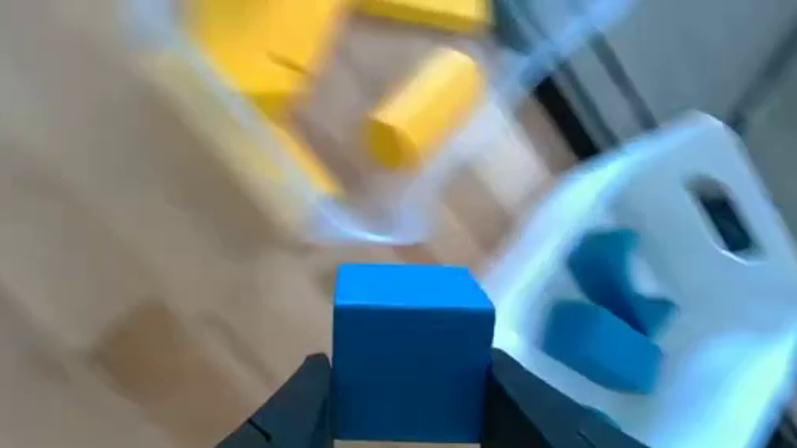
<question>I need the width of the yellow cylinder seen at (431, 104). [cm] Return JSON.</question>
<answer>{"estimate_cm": 3.2}</answer>
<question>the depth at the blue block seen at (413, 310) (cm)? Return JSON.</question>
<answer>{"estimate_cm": 9.6}</answer>
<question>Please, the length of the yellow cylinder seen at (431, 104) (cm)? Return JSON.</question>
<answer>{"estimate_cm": 6.8}</answer>
